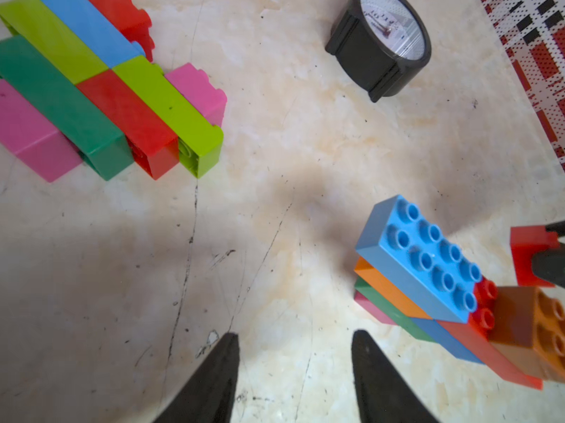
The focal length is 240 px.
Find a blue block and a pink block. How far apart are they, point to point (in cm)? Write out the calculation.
Blue block: pixel (404, 245), depth ≈ 11.4 cm
Pink block: pixel (188, 80), depth ≈ 14.4 cm
Difference across the image ≈ 14.8 cm
Depth difference = 14.4 - 11.4 = 3.0 cm
Distance = √(difference across the image² + depth difference²) = √(14.8² + 3.0²) = 15.1 cm
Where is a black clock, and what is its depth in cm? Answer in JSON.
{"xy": [379, 43], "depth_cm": 22.3}
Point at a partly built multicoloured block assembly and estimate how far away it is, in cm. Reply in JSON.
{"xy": [506, 328], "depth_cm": 12.3}
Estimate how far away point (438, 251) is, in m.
0.125
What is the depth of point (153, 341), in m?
0.130
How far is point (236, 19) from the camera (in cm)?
21.3
